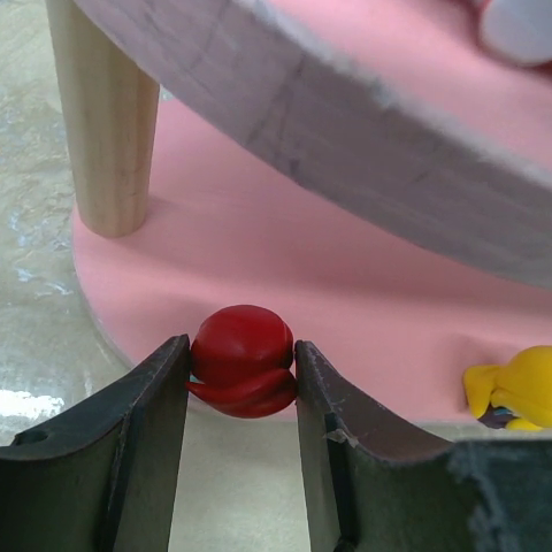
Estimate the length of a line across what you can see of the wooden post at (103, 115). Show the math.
True size ≈ 2.9 cm
Opposite edges: (65, 121), (157, 107)
Size in the image = √((157 − 65)² + (121 − 107)²) = 93 px
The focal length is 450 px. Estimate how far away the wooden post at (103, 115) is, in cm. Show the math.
Depth = focal length × true size / size in the image = 450 × 2.9 / 93 = 14.0 cm
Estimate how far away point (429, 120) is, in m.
0.04
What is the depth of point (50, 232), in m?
0.22
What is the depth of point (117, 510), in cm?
6.8
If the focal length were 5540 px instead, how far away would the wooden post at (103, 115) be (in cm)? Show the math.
Depth = focal length × true size / size in the image = 5540 × 2.9 / 93 = 172.8 cm
